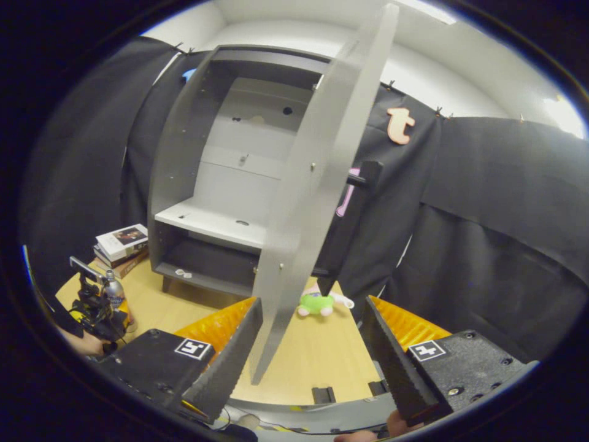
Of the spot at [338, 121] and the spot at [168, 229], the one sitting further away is the spot at [168, 229].
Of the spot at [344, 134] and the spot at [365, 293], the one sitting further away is the spot at [365, 293].
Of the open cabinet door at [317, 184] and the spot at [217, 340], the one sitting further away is the open cabinet door at [317, 184].
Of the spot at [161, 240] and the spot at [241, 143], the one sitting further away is the spot at [241, 143].
